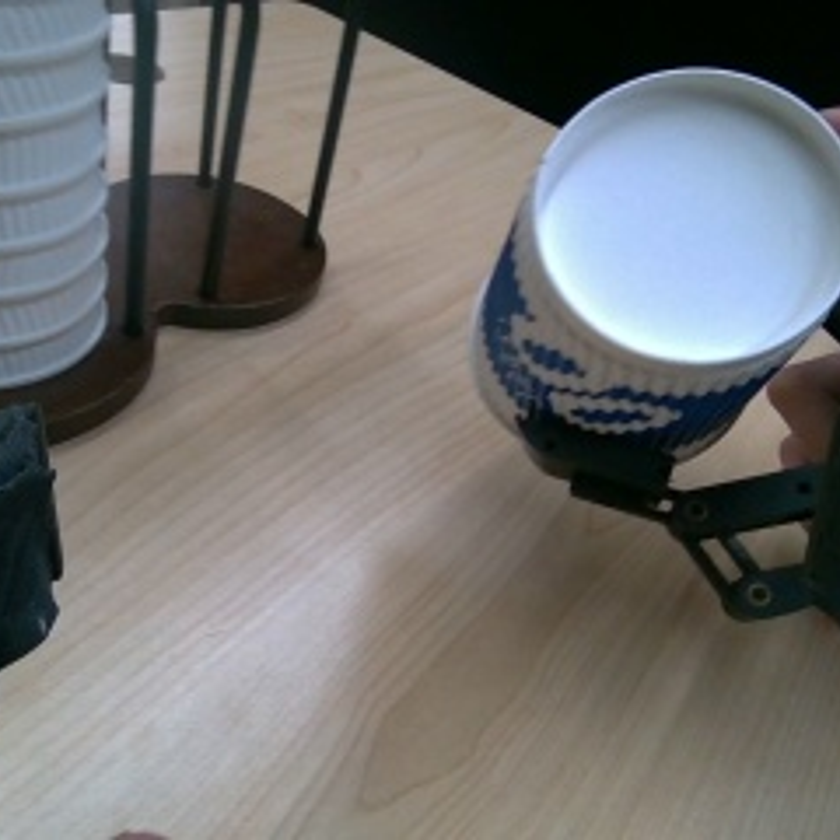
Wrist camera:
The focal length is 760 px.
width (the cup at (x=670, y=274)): 5.9 centimeters
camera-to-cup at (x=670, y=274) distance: 14.7 centimeters
